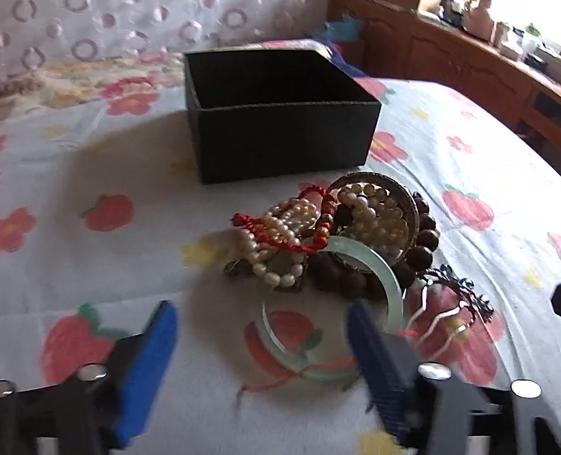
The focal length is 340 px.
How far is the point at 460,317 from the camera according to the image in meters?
0.169

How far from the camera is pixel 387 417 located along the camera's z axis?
7.1 cm

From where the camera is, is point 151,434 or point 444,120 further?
point 444,120

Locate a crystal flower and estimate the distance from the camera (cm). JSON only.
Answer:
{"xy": [473, 298], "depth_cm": 16.0}

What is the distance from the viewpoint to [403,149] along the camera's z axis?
0.945 feet

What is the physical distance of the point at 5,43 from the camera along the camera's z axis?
121.6 cm

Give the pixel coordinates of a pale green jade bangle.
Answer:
[378,281]

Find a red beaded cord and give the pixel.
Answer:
[312, 231]

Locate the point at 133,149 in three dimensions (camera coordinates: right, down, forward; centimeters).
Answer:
(-11.9, -6.3, 24.8)

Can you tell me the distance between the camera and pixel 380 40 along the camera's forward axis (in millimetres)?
1636

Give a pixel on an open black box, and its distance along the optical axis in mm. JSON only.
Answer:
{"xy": [279, 117], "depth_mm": 201}

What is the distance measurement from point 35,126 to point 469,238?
40.9 centimetres

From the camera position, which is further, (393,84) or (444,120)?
(393,84)

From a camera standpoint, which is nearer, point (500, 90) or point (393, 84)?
point (393, 84)

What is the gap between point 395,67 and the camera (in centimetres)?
161.2

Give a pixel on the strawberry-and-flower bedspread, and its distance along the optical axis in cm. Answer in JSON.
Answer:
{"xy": [18, 156], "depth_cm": 23.3}

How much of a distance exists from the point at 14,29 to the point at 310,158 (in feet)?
6.858

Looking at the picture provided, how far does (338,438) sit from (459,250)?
148 millimetres

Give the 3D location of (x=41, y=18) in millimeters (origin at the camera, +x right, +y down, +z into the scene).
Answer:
(-1326, -1175, 1244)

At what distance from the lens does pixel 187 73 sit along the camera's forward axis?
22.6cm

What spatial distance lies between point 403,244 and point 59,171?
252 mm

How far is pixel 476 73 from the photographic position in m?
1.177
